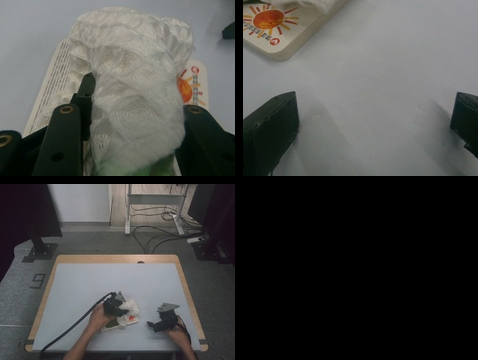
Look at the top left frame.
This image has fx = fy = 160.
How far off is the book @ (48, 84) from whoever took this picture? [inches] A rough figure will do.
5

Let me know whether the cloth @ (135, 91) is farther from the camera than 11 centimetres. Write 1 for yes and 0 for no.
0

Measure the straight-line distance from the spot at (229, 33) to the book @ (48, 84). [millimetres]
167

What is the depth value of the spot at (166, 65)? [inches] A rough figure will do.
3

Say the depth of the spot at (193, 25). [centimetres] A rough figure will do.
17

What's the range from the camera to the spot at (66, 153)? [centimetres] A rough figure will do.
5

